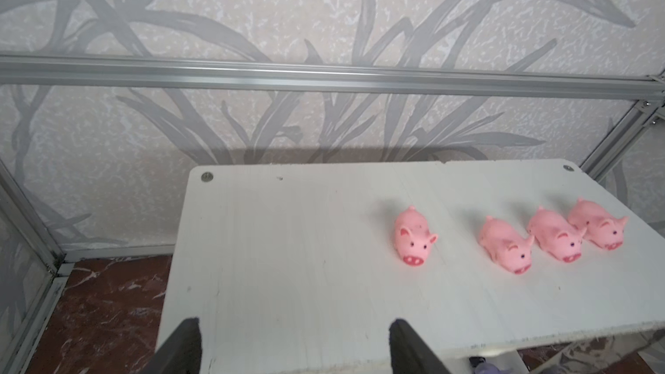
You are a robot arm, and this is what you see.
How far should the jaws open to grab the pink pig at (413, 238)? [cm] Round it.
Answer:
I'd estimate 3 cm.
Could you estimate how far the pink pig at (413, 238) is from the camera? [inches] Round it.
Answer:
That's 10 in.
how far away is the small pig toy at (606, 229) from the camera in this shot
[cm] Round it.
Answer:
I'd estimate 29 cm.
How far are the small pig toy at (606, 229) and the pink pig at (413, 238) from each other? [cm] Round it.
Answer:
I'd say 21 cm.
